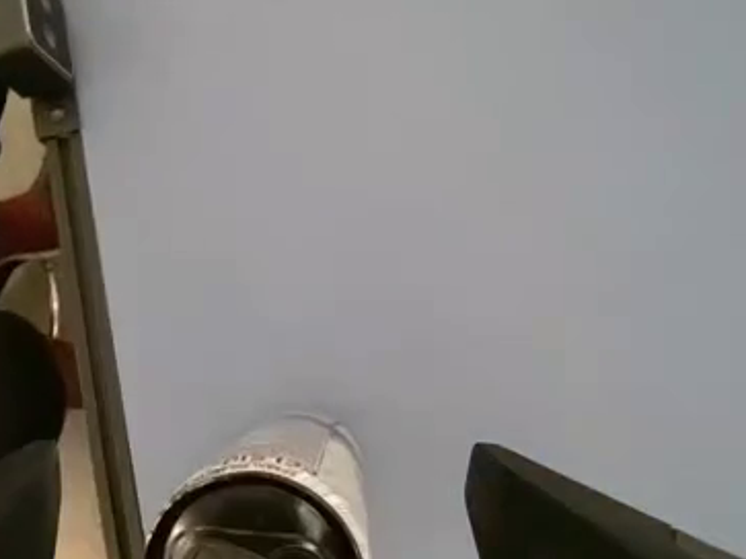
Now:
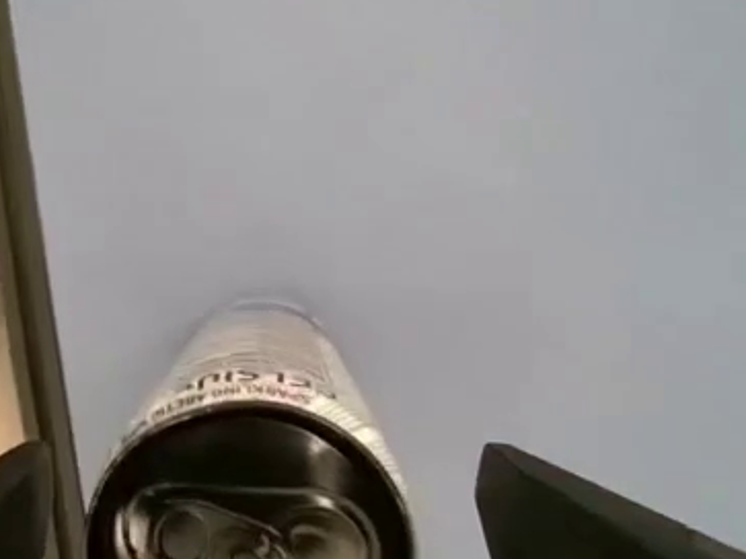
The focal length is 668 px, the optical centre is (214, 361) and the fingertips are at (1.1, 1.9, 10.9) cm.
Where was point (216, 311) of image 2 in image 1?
[256, 422]
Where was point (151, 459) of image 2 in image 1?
[188, 510]
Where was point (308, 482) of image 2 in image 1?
[294, 530]
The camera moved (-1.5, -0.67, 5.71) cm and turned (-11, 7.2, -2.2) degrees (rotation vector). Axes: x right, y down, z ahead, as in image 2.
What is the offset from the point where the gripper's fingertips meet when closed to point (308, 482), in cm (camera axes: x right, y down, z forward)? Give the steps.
Same point in image 1: (294, 530)
Lens distortion: small
With the camera's turn undone = (294, 530) rotated by (11, -7.2, 2.2) degrees = (204, 399)
Shift in x = 204 - 308 = -104 px
Pixels from centre = 204 - 214 = -10 px
Depth = (focal length × move right - pixels from centre × move ahead) / shift = (668 × (-1.5) - (-10) × 5.71) / (-104) = (-1002 - (-57.1)) / (-104) = -944.9 / (-104) = 9.1 cm
Right of the camera = (x - centre x) × depth / focal length = (308 - 214) × 9.1 / 668 = 1.3 cm
Down from the camera = (y - centre y) × depth / focal length = (482 - 361) × 9.1 / 668 = 1.6 cm
From the fingertips = (right, down, depth) - fingertips = (1.3, 1.6, 9.1) - (1.1, 1.9, 10.9) = (0.2, -0.3, -1.8) cm
Between the fingers? yes
